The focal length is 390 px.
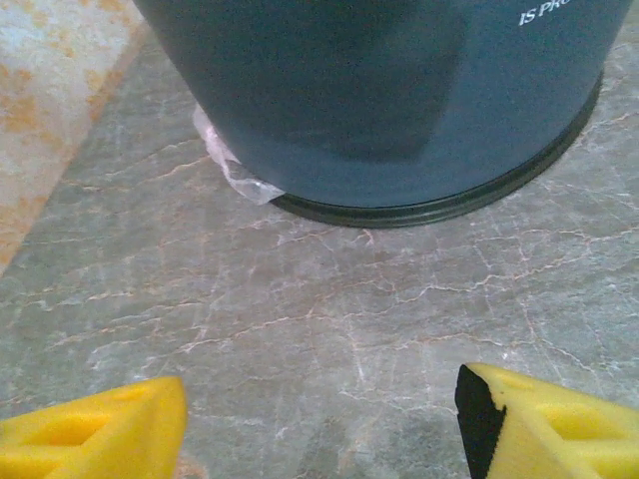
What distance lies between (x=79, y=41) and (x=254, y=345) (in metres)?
0.304

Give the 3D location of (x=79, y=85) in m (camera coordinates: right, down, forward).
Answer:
(-0.198, -0.130, 0.327)

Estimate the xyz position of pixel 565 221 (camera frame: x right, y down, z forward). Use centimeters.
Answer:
(11.5, -0.9, 17.9)

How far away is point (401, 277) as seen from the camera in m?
0.186

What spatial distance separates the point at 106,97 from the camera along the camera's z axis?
0.342 m

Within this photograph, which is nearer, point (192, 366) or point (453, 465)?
point (453, 465)

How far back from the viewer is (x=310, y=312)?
0.189 metres

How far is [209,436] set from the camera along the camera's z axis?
174 millimetres

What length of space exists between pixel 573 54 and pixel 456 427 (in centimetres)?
14.4

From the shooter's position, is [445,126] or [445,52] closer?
[445,52]

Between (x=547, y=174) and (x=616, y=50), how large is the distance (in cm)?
9.2

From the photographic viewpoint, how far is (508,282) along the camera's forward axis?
0.173 metres

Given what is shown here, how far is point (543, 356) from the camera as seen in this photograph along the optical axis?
0.514ft

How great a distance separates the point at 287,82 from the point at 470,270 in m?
0.115

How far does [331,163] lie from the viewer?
16.6 cm

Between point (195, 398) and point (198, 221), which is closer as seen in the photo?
point (195, 398)

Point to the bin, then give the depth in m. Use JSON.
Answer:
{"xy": [389, 100], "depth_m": 0.132}

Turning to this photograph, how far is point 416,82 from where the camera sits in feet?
0.411
